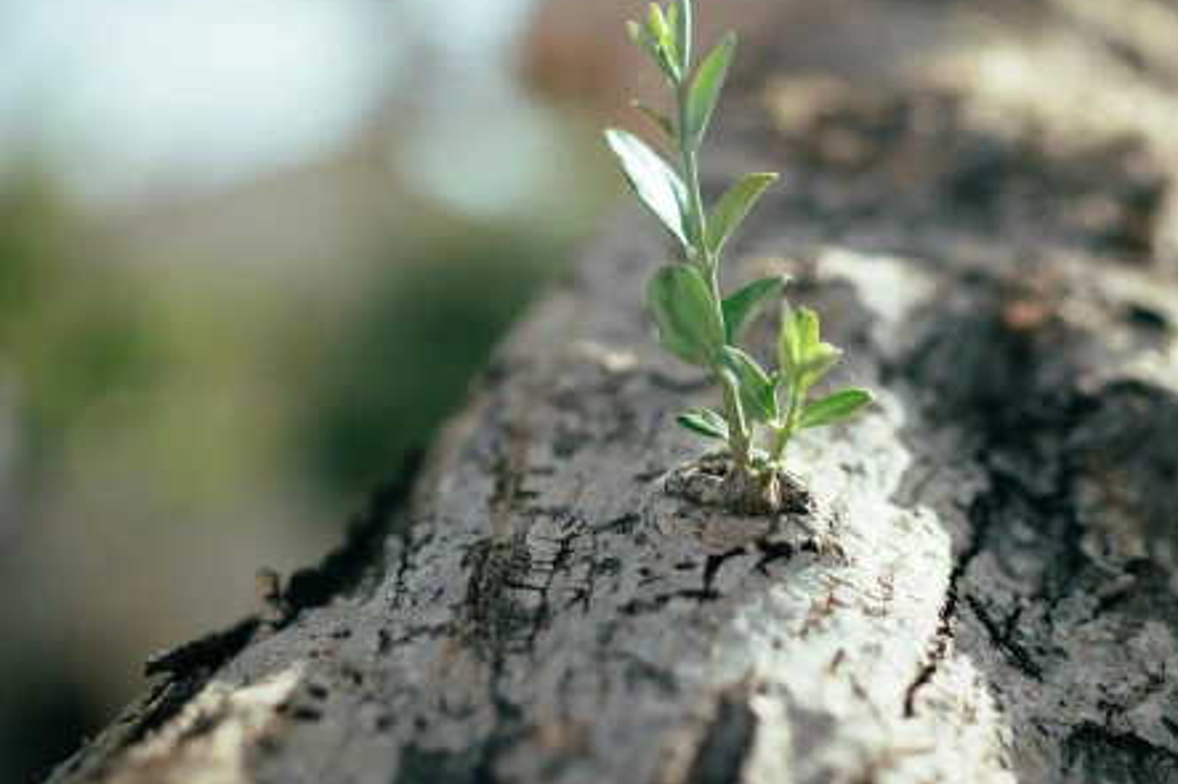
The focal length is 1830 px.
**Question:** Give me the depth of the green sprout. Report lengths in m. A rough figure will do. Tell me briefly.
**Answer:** Depth: 0.26 m.

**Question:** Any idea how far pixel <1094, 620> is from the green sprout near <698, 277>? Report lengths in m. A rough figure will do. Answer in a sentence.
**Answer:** My estimate is 0.09 m.

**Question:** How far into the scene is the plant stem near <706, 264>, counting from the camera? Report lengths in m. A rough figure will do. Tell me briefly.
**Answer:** Close to 0.26 m.

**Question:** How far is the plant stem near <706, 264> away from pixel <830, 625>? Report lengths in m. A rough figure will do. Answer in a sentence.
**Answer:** It's about 0.05 m.

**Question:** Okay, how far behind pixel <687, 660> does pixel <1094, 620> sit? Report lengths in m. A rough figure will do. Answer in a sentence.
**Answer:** That's about 0.04 m.

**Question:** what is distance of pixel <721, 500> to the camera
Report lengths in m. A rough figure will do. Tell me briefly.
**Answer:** Depth: 0.27 m.

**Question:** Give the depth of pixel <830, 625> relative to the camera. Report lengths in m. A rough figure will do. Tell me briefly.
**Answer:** 0.25 m, roughly.

